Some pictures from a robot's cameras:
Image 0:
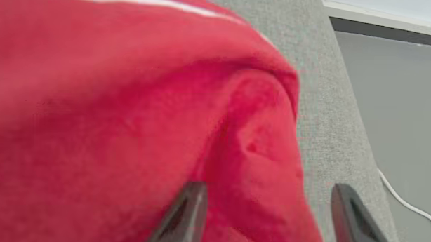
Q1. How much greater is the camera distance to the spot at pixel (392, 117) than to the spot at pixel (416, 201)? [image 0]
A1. 99 millimeters.

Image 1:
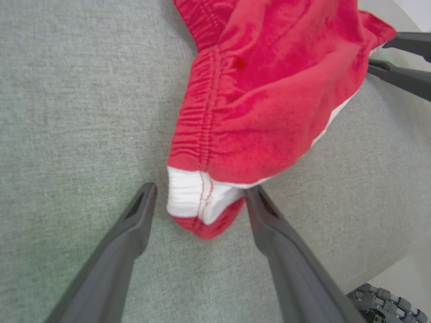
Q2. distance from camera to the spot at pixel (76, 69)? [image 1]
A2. 102 millimeters.

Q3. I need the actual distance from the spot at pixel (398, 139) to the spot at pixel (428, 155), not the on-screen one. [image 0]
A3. 79 millimeters.

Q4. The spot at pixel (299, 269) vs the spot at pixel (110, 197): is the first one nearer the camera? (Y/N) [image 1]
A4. Y.

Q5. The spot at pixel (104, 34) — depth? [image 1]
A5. 114 millimeters.

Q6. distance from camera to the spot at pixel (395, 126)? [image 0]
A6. 744 millimeters.

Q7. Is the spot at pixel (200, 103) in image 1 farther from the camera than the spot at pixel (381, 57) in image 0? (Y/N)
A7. N.

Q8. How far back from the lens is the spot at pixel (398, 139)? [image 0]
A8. 735 millimeters.

